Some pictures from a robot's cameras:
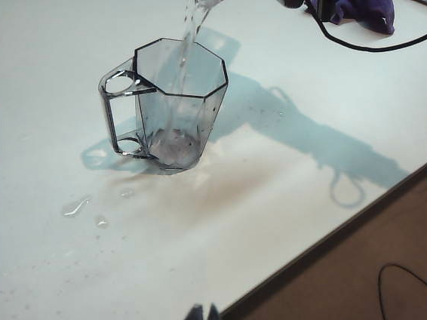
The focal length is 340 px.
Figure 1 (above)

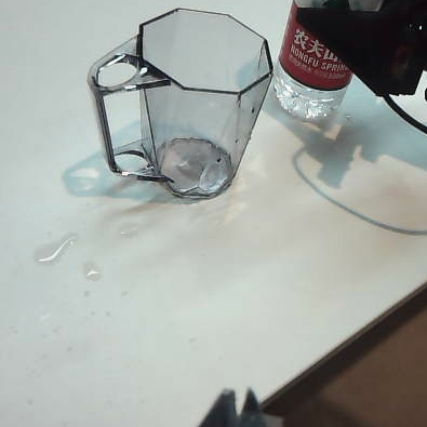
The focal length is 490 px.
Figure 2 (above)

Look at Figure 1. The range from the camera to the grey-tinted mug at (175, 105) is 28.5 cm.
